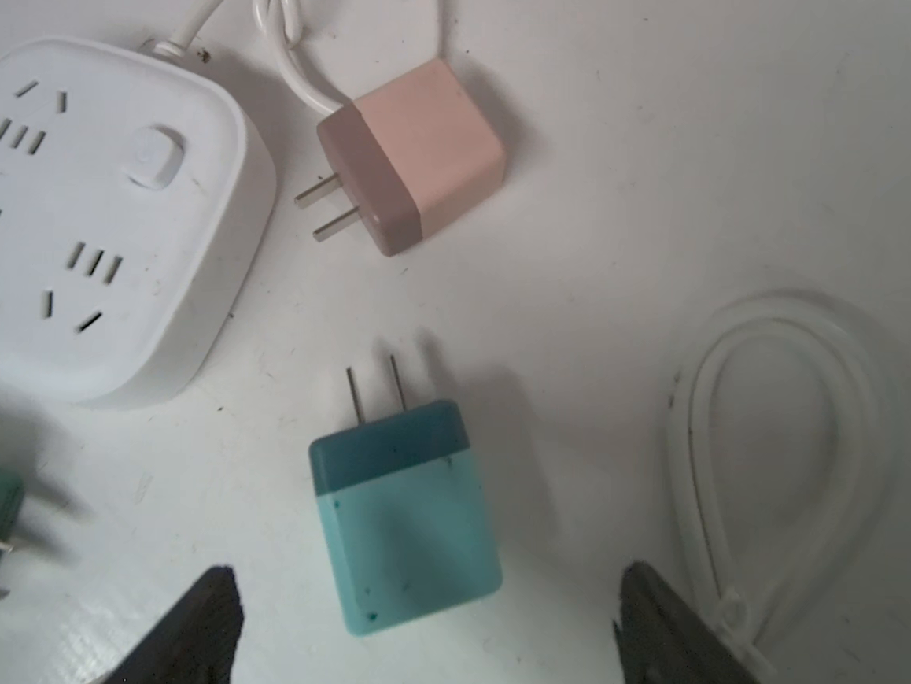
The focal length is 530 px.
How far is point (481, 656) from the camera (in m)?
0.145
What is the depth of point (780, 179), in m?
0.174
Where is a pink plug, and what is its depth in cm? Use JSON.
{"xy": [414, 166], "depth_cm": 15.4}
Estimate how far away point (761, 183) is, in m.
0.174
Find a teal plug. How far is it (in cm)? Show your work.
Position in the image: (403, 518)
Edge pixels: (318, 511), (477, 474)
Size in pixels = sqrt((477 - 318)^2 + (511 - 474)^2) = 163 px
True size ≈ 4.1 cm
Depth = focal length * true size / size in pixels = 530 * 4.1 / 163 = 13.3 cm
